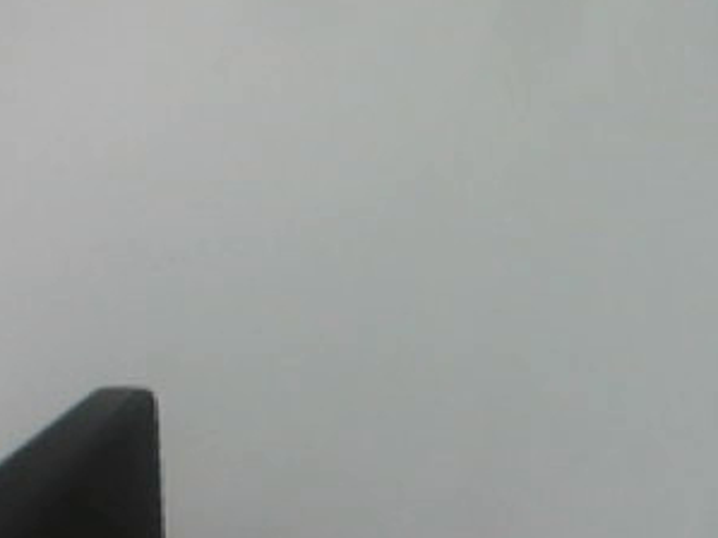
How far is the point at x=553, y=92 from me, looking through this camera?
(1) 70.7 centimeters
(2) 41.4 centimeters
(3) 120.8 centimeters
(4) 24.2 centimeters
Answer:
(2) 41.4 centimeters
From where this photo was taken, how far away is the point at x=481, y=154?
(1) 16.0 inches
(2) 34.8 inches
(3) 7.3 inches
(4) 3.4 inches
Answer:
(1) 16.0 inches
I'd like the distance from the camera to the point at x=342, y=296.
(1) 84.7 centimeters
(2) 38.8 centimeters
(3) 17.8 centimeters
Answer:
(2) 38.8 centimeters
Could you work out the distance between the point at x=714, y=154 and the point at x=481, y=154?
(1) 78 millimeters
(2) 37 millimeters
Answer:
(1) 78 millimeters
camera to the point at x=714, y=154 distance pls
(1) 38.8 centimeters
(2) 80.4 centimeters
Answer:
(1) 38.8 centimeters
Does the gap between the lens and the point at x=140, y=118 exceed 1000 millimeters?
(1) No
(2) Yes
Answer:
(1) No
